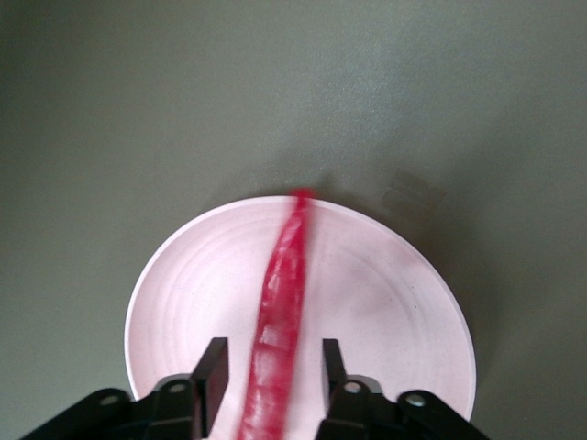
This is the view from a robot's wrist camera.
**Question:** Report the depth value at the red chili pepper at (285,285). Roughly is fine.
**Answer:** About 20 cm from the camera.

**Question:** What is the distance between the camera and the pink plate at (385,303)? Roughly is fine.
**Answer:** Roughly 20 cm from the viewpoint.

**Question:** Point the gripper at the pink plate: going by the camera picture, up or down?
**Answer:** Looks like up.

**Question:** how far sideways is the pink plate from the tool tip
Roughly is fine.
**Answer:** 6 cm right to line up with the pink plate.

